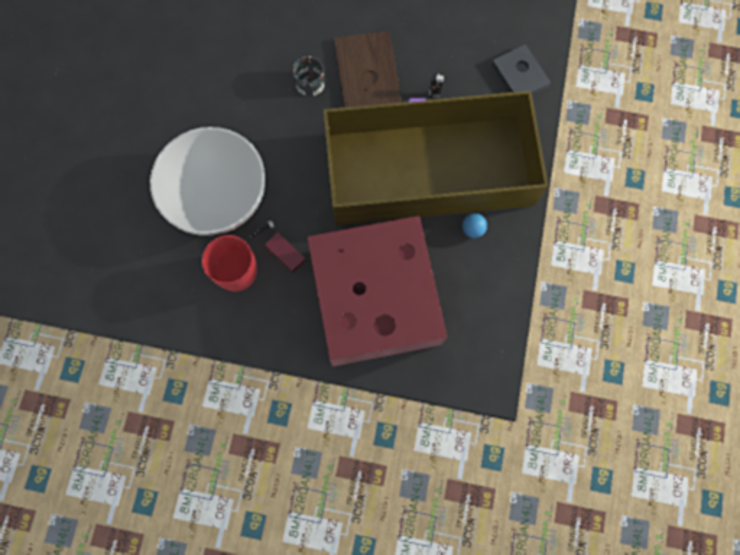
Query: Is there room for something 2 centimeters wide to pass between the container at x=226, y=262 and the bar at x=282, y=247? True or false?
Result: True
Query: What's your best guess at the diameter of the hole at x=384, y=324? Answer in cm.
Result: Around 3 centimeters
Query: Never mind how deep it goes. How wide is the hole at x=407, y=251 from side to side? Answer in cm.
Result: Around 3 centimeters
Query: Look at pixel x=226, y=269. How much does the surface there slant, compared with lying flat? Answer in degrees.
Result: Around 0 deg
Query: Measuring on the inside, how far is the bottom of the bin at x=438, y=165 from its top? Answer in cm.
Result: Around 8 centimeters
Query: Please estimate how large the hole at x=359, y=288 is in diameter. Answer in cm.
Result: Around 2 centimeters
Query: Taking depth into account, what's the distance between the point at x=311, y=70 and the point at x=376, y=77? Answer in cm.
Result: Around 12 centimeters
